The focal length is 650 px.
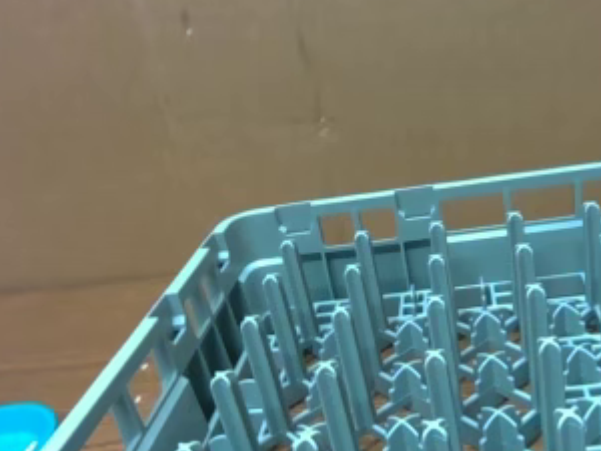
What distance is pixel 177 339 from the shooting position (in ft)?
1.300

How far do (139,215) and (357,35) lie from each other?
0.948ft

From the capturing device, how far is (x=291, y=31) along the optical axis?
583mm

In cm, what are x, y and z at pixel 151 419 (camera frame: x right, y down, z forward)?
(-7.8, 10.4, 35.6)

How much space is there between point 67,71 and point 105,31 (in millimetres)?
58

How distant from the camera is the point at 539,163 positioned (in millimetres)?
569

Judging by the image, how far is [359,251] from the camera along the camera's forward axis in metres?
0.485

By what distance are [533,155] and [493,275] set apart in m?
0.144

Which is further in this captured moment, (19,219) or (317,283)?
(19,219)

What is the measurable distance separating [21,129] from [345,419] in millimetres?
506

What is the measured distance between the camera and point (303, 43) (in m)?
0.583

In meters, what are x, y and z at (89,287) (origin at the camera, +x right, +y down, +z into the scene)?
(-0.222, 0.068, 0.737)

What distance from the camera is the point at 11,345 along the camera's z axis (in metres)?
0.644

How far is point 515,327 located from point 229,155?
1.061 ft

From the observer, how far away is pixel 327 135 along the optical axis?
2.000 ft

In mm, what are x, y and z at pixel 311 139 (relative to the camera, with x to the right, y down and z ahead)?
(13, -79, 615)

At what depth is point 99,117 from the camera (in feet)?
2.171

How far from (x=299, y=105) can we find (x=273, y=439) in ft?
1.052

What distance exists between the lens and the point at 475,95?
0.562 m

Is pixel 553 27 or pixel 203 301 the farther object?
pixel 553 27

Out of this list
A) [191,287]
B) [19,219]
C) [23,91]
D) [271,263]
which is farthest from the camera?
[19,219]

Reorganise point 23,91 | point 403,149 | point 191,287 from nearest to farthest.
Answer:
point 191,287 → point 403,149 → point 23,91

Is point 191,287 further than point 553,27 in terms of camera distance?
No
